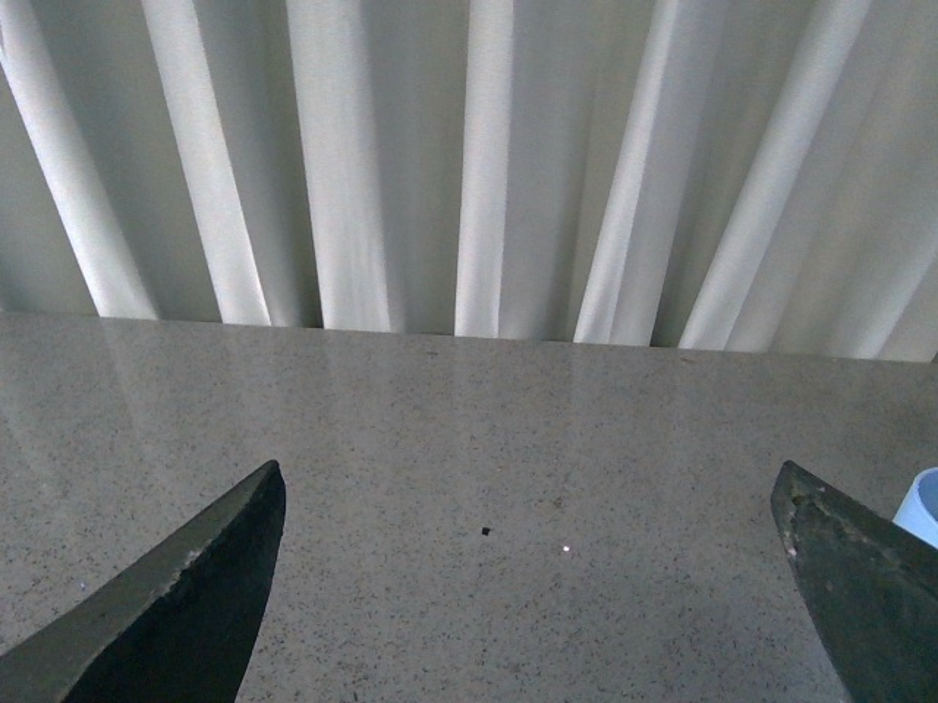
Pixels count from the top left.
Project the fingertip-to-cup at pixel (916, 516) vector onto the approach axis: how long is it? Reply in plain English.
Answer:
To be level with the cup at pixel (916, 516), the gripper must still advance 15.4 cm.
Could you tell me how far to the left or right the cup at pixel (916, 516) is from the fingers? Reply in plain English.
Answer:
The horizontal offset in the image from the tool tip to the cup at pixel (916, 516) is 23.6 cm to the right.
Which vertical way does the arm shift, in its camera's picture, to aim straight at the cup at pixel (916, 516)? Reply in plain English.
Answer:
Going by the hand-eye camera, the hand must shift toward the cup at pixel (916, 516) down.
